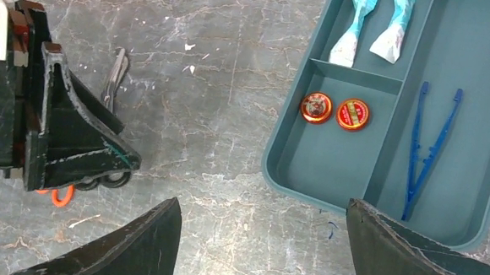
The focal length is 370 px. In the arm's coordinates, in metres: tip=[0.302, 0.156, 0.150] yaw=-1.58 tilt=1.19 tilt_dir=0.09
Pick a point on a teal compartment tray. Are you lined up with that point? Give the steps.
Teal compartment tray: at (478, 26)
Where the gripper would land if lowered vertically: (308, 237)
Offset right in the picture ≈ 0.141 m
Offset up in the picture ≈ 0.158 m
Picture right, in the arm's axes = (cos(yaw), sin(yaw)) = (cos(-1.58), sin(-1.58)) = (-0.009, -1.000)
Picture up, in the arm's axes = (-sin(yaw), cos(yaw)) = (1.000, -0.009)
Move = offset right · picture right + offset up · picture up = 0.141 · (-0.009, -1.000) + 0.158 · (1.000, -0.009) = (0.157, -0.142) m
Target = tip + move = (0.302, 0.156) + (0.157, -0.142) = (0.459, 0.014) m
Length of the move = √(0.157² + (-0.142)²) = 0.212 m
Lined up (within 0.02 m)? 0.212 ≥ 0.02, so no
